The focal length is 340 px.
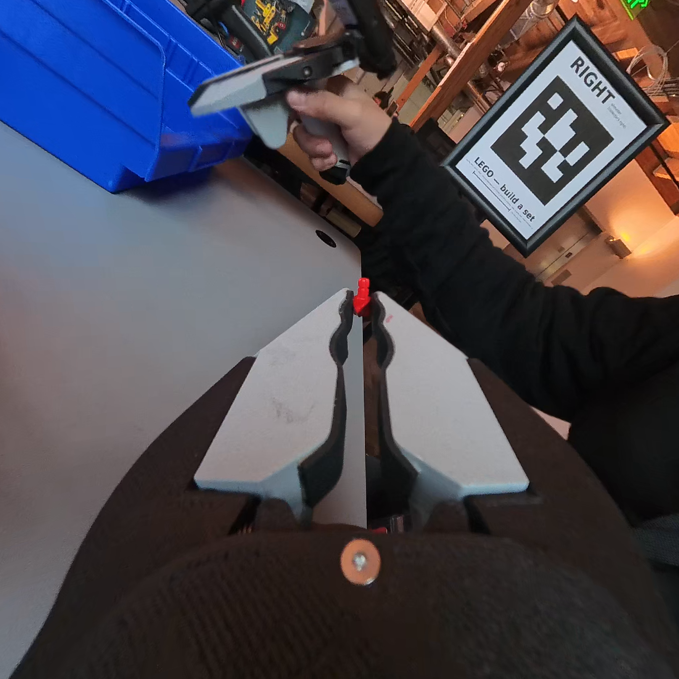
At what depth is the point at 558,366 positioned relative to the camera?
1.148 ft

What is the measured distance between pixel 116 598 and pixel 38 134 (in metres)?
0.29

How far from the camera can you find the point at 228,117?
0.37 m

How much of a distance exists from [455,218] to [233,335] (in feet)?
0.89

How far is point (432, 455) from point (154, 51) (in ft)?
0.81

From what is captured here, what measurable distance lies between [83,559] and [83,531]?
78mm

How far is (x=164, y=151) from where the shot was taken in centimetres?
22.6

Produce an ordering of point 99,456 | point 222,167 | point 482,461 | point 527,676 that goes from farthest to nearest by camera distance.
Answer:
point 222,167 → point 99,456 → point 482,461 → point 527,676

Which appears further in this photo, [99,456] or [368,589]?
[99,456]

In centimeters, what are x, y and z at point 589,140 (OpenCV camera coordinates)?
(44.7, -35.5, 55.2)

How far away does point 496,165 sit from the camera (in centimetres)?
59.2

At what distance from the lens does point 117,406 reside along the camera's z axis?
0.15 m

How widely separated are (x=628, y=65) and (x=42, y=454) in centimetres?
546.6

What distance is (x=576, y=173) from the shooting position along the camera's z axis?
0.57 m

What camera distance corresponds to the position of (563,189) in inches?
22.95

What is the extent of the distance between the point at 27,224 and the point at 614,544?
26.0 centimetres

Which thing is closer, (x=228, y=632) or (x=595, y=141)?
(x=228, y=632)

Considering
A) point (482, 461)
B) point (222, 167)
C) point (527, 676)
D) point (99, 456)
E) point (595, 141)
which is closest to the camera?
point (527, 676)

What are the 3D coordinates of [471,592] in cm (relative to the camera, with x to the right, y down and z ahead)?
(1.9, 3.5, 4.7)

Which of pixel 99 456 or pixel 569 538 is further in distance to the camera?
pixel 99 456

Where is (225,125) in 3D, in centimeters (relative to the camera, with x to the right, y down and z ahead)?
(-12.2, -23.8, 37.5)

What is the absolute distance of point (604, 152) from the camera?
1.812 feet

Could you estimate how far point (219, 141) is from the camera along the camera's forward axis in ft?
1.00
